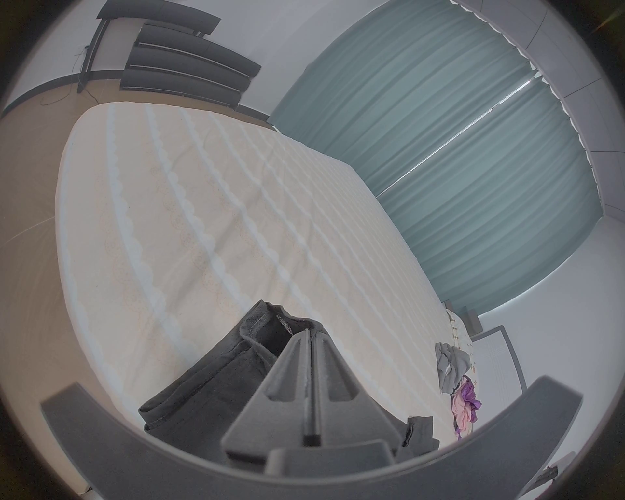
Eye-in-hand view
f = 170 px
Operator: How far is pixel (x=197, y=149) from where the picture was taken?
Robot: Depth: 23.6 centimeters.
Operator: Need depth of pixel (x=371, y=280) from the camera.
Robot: I'd estimate 43.4 centimeters.
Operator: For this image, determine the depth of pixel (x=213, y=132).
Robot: Maybe 28.7 centimeters.
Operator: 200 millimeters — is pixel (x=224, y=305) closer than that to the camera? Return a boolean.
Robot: True
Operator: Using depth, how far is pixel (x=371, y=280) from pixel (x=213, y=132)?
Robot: approx 52.1 centimeters
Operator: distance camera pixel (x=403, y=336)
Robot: 40.5 centimeters, roughly.
